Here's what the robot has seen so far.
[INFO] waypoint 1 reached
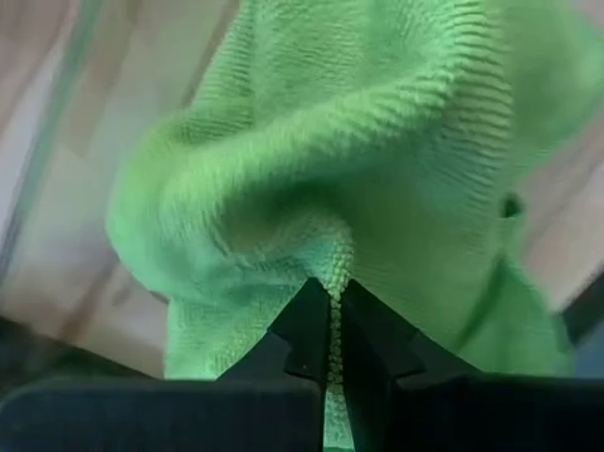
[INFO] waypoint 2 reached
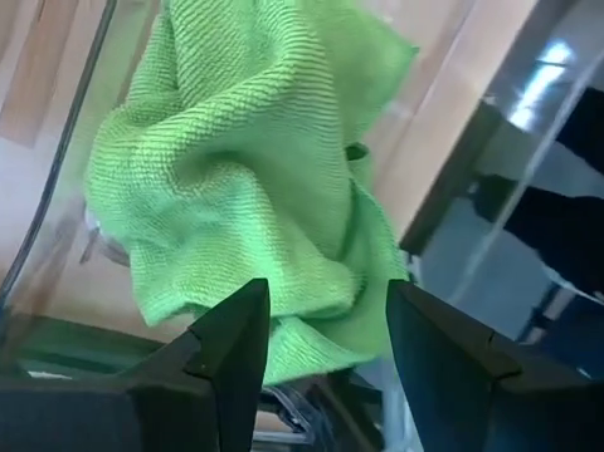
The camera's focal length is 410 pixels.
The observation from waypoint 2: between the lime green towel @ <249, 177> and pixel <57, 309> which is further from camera That would be pixel <57, 309>.
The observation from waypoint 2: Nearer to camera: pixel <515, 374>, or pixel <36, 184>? Going with pixel <515, 374>.
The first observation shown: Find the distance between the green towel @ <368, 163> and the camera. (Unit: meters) The green towel @ <368, 163> sits about 0.093 m away.
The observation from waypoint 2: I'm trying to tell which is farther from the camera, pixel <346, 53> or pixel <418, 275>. Pixel <418, 275> is deeper.
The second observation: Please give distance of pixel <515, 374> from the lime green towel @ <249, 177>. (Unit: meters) The distance is about 0.108 m.
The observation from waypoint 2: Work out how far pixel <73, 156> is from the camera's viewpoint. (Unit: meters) Looks like 0.193 m.
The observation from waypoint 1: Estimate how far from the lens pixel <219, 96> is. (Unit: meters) Depth: 0.109 m.
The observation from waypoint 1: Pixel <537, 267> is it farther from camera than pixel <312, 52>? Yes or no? yes
